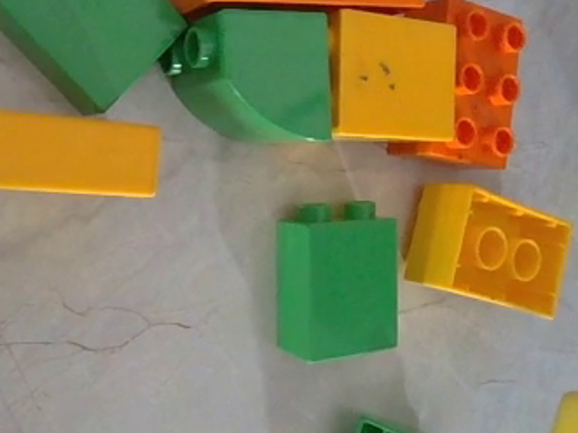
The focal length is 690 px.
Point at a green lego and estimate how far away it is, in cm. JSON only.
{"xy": [74, 2], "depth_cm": 15.6}
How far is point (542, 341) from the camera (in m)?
0.248
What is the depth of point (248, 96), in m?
0.158
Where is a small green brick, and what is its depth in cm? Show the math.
Location: (337, 266)
Opposite edges: (337, 220), (337, 357)
Apparent size = 357 − 220 = 137 px
Physical size ≈ 3.8 cm
Distance = focal length × physical size / apparent size = 690 × 3.8 / 137 = 19.1 cm
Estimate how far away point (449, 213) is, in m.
0.203
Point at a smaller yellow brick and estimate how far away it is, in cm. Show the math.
Location: (11, 151)
Opposite edges: (47, 191), (53, 116)
Apparent size = √((53 − 47)² + (191 − 116)²) = 75 px
Physical size ≈ 1.5 cm
Distance = focal length × physical size / apparent size = 690 × 1.5 / 75 = 13.8 cm
